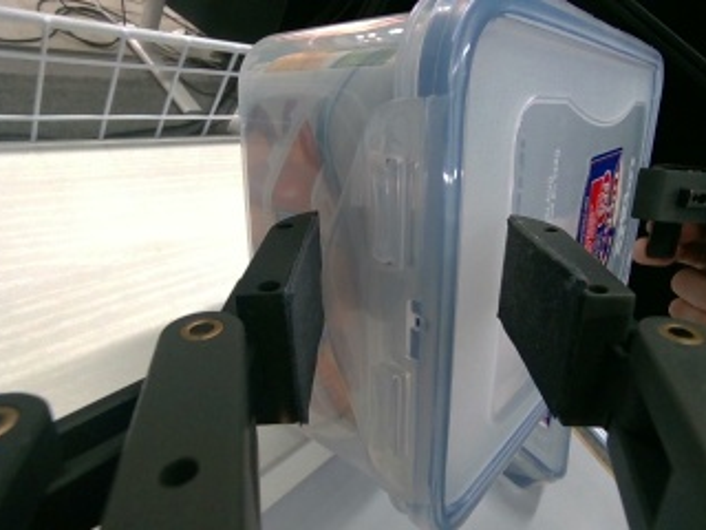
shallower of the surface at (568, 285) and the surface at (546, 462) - The surface at (568, 285)
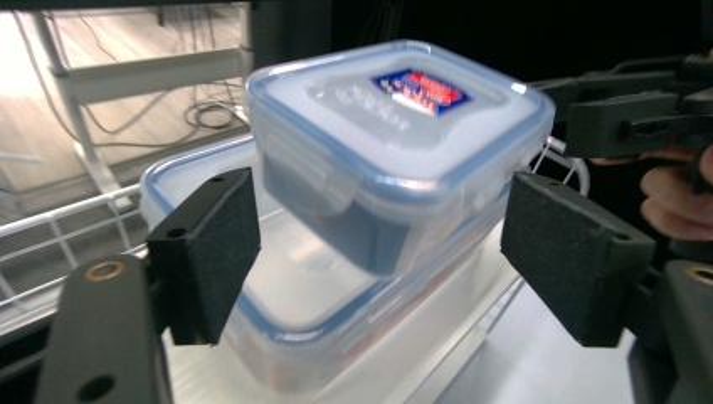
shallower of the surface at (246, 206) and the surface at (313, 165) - The surface at (246, 206)
